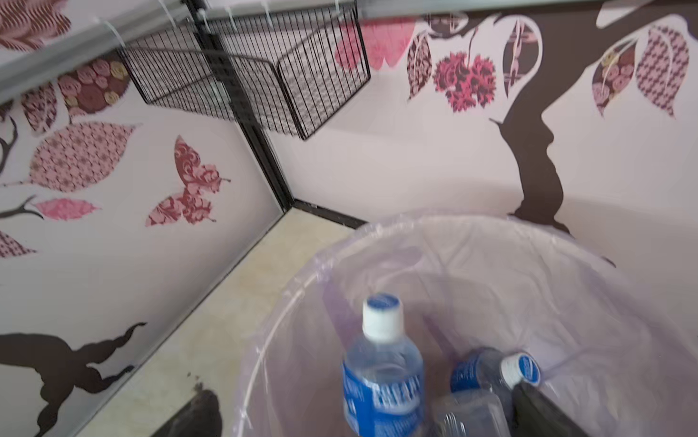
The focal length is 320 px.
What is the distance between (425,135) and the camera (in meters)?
0.503

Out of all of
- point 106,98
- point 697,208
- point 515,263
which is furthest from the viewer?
point 106,98

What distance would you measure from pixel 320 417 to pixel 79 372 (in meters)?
0.579

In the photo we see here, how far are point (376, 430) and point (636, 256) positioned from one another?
1.466 feet

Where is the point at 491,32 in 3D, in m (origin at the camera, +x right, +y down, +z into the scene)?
(0.164, -0.200, 0.359)

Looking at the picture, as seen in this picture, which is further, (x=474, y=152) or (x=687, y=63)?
(x=474, y=152)

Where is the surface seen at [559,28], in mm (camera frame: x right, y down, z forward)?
(219, -184, 321)

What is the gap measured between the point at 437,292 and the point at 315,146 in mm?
446

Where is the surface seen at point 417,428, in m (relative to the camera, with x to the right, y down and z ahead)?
(0.047, 0.133, 0.214)

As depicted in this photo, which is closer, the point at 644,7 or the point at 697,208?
the point at 644,7

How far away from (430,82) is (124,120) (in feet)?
1.672

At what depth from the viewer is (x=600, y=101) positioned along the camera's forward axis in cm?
34.0

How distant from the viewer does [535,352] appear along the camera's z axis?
30.0 centimetres

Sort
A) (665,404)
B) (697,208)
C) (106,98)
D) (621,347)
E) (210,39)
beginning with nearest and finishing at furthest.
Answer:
(665,404)
(621,347)
(697,208)
(106,98)
(210,39)

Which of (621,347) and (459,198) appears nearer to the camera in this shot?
(621,347)

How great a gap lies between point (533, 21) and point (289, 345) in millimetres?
384

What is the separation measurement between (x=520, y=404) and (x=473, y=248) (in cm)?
19.8

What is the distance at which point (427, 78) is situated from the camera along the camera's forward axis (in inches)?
17.36

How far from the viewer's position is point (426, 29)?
1.309 feet

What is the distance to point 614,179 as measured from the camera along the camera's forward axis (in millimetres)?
382

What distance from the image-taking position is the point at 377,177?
0.631m

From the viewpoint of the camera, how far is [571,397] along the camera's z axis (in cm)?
27.6

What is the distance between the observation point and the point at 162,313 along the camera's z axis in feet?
2.297
